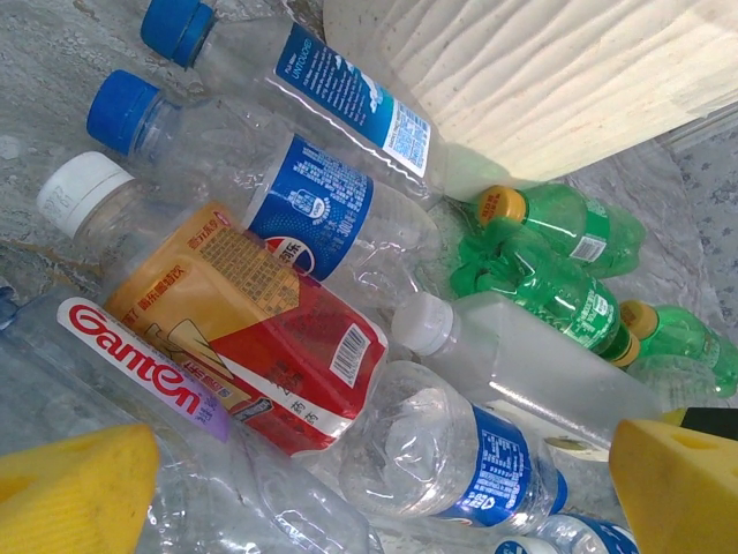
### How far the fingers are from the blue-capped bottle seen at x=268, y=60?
0.173 m

